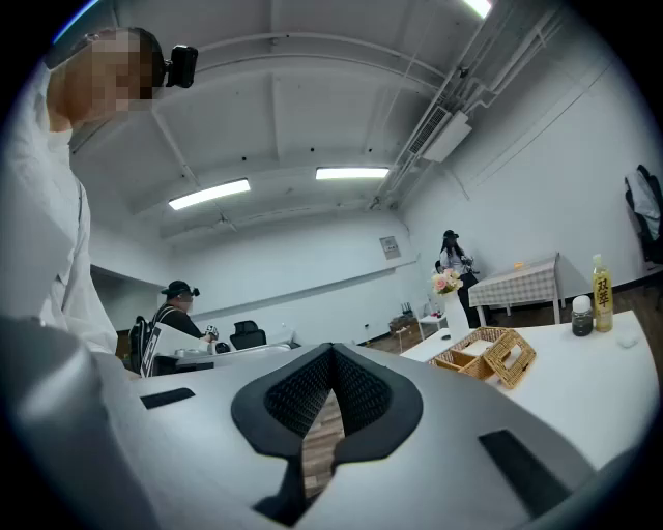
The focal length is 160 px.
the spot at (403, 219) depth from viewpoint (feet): 12.6
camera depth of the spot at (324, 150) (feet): 7.3
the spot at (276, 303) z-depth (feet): 9.3
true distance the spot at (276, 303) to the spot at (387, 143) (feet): 11.9
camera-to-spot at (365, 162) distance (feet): 8.4
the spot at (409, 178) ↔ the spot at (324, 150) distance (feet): 6.7
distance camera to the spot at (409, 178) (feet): 10.0
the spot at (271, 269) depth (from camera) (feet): 9.7
